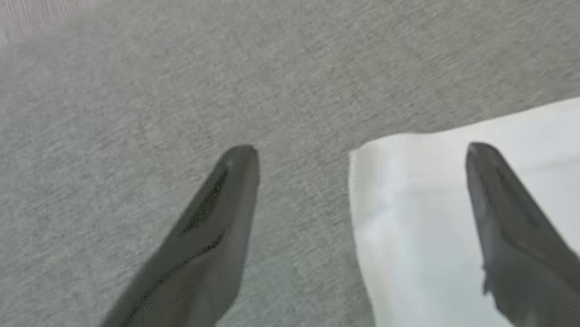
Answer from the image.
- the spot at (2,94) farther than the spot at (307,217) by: 4.7 cm
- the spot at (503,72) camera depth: 14.9 cm
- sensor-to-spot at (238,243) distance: 9.0 cm
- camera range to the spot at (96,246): 15.9 cm
